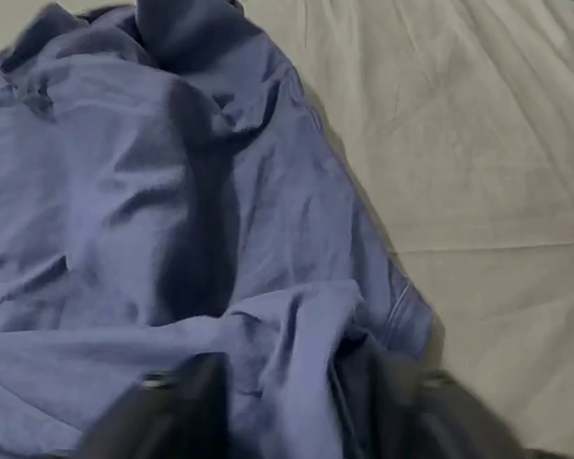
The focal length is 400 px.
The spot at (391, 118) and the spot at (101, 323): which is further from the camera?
The spot at (391, 118)
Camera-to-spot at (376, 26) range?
289 mm
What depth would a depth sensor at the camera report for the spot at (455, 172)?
219 mm
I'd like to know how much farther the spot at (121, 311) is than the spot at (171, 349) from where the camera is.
27 mm
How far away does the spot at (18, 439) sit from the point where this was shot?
123 mm
